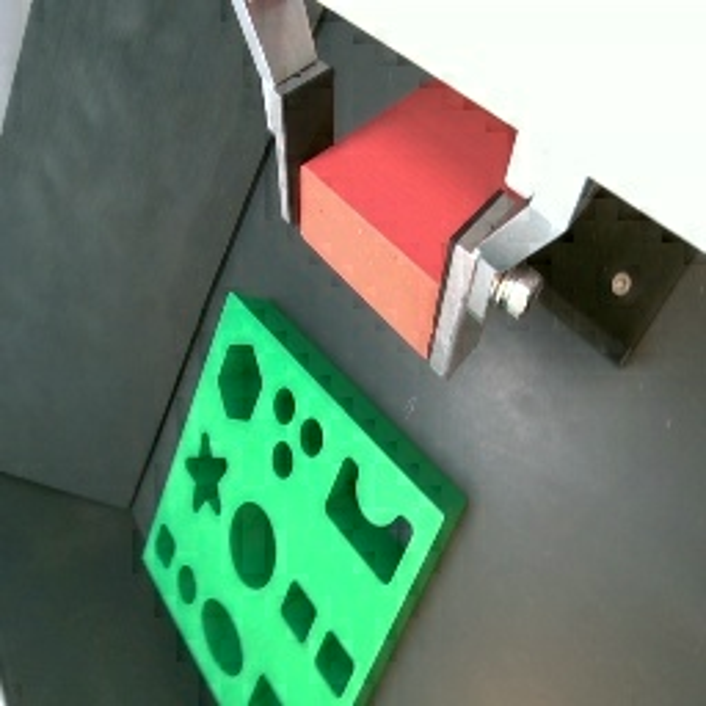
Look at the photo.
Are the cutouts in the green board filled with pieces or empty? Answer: The cutouts that can be seen are empty.
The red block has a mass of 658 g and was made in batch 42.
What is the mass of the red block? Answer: 658 g
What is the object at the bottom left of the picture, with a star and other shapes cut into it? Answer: A green shape-sorting board
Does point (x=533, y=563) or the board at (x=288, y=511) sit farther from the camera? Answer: The board at (x=288, y=511).
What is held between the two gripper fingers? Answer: A red block
